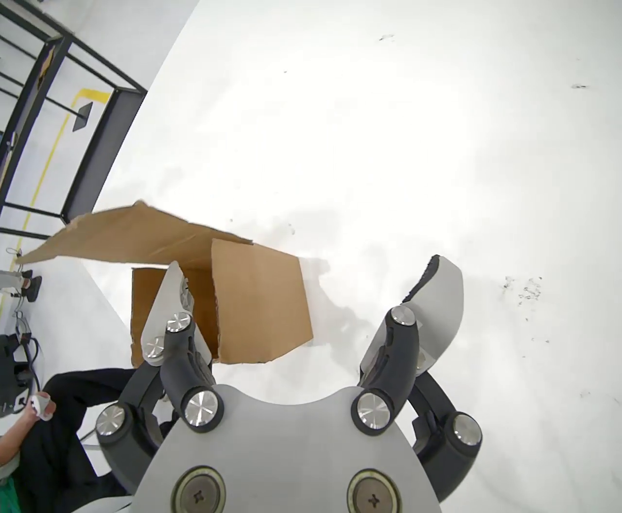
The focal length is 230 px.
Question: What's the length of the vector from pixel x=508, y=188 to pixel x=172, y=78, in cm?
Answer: ~49.8 cm

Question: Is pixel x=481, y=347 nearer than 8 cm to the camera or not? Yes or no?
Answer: no

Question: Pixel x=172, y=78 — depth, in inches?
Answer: ~15.2 in

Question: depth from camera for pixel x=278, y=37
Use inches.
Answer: ~11.6 in

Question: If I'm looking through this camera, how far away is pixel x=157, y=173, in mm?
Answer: ~359 mm

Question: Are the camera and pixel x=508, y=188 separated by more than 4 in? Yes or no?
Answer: yes

